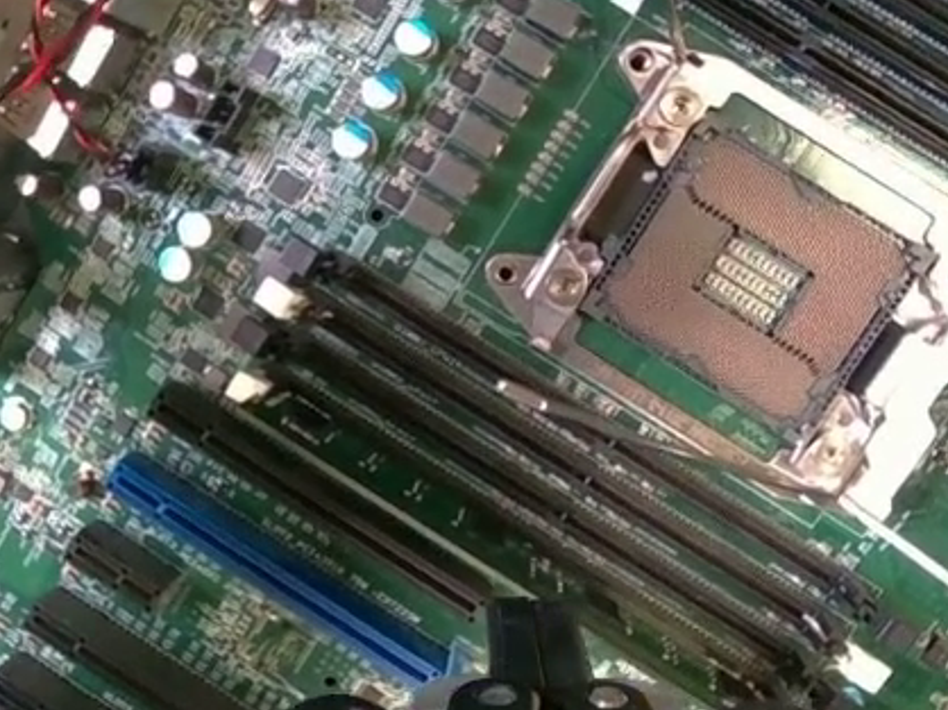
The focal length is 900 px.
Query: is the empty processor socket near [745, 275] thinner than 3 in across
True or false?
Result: true
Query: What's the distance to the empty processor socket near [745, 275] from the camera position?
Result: approximately 200 mm
